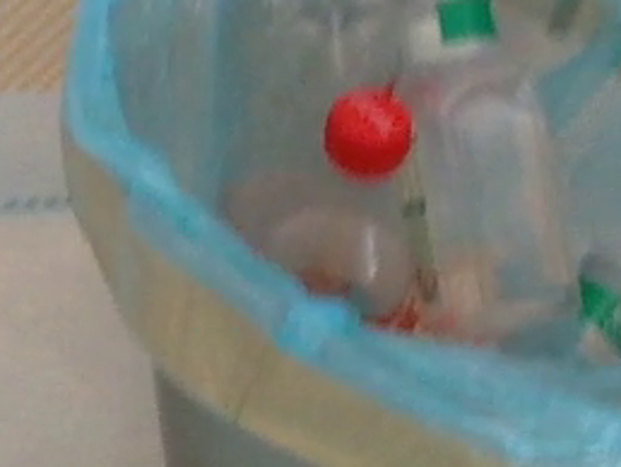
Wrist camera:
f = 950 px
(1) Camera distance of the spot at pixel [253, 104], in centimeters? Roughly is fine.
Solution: 38 cm.
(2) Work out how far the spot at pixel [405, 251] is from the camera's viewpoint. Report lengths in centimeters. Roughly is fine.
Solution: 37 cm.
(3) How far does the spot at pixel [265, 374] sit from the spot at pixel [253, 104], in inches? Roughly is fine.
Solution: 7 in.
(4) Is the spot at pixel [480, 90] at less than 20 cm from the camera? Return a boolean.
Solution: False
